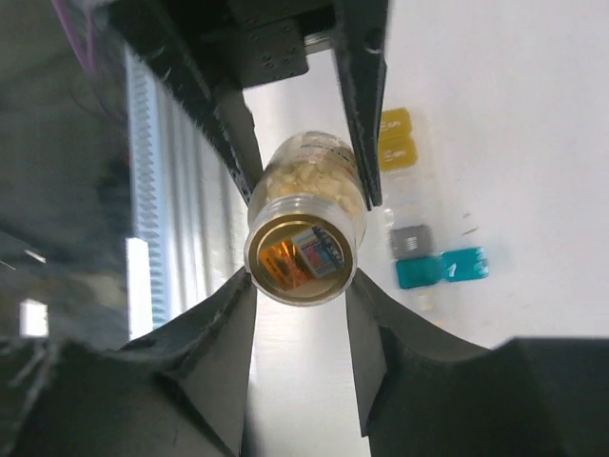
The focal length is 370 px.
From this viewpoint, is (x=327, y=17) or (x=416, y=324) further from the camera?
(x=327, y=17)

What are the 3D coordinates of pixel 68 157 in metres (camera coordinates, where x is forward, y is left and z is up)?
(0.461, 0.299, 0.092)

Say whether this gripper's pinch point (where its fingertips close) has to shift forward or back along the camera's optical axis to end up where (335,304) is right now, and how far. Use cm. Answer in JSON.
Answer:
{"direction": "forward", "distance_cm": 22.9}

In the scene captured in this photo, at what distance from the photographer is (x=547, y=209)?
0.350m

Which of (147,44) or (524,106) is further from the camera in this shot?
(524,106)

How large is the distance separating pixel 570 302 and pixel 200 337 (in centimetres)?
37.7

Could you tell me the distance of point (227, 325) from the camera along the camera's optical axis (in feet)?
0.290

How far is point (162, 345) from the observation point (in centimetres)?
7.3

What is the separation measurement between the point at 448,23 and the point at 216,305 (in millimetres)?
405

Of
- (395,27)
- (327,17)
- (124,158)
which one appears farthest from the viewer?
(124,158)

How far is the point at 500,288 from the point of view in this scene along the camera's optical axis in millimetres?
352

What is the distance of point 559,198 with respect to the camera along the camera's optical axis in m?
0.349

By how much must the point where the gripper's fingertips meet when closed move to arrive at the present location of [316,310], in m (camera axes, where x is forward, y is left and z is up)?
(0.232, -0.012, -0.064)

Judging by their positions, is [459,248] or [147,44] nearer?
[147,44]

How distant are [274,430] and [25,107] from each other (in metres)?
0.561

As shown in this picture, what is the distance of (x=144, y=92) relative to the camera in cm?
43.9

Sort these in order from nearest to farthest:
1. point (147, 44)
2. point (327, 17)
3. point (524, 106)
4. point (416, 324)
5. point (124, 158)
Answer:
point (416, 324) < point (147, 44) < point (327, 17) < point (524, 106) < point (124, 158)

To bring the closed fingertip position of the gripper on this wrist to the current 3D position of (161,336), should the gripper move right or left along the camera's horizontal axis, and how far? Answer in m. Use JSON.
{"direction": "left", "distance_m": 0.030}

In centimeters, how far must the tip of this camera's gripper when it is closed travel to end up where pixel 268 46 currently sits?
10.5

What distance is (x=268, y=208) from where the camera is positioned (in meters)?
0.127

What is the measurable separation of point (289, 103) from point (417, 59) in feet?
0.462

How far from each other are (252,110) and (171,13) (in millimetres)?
291

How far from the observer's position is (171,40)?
0.128m

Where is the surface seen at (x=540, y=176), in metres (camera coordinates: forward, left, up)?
(0.354, -0.226, 0.053)

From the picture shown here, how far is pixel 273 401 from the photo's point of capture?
15.04 inches

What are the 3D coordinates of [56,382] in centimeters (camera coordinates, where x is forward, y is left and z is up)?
(3.2, 2.2, -1.3)

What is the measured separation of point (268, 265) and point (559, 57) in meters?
0.393
